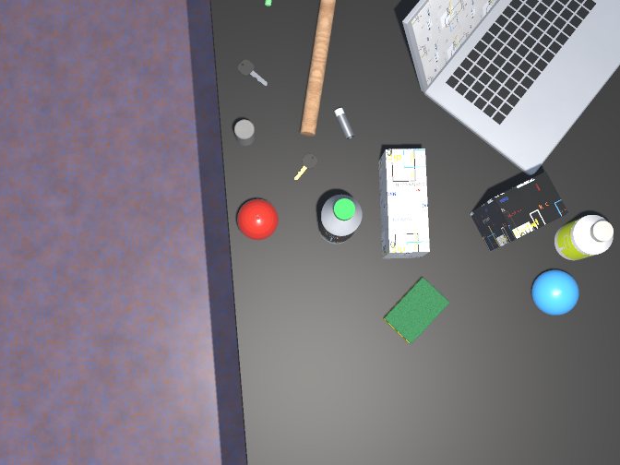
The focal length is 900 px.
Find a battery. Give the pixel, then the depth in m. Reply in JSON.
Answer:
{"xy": [344, 123], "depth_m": 1.455}

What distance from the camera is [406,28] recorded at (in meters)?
1.300

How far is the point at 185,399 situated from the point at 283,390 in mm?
917

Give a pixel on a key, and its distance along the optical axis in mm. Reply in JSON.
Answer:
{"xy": [249, 70], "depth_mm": 1472}

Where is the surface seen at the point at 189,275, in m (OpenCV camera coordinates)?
(-0.309, 0.110, 2.310)

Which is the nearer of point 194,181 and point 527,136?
point 527,136

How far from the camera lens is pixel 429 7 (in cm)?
131.2

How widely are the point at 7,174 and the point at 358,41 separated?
121.3 cm

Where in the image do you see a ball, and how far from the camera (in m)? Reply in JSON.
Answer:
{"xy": [554, 292], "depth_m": 1.378}

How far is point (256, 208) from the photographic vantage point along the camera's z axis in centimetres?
138.8

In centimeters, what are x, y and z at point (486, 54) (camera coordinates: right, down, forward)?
(28.8, -28.9, 148.0)

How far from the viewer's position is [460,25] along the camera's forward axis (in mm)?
1429

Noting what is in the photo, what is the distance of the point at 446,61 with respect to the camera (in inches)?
57.60

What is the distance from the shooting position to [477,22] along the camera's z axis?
4.833 ft

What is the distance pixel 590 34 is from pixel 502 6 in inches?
5.90

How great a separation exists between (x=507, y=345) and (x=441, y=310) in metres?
0.124

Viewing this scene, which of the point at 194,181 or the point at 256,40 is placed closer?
the point at 256,40

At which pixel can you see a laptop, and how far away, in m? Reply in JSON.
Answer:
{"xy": [519, 65], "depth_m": 1.481}

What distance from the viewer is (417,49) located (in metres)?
1.359

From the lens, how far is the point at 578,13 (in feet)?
4.905

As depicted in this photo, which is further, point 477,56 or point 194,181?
point 194,181
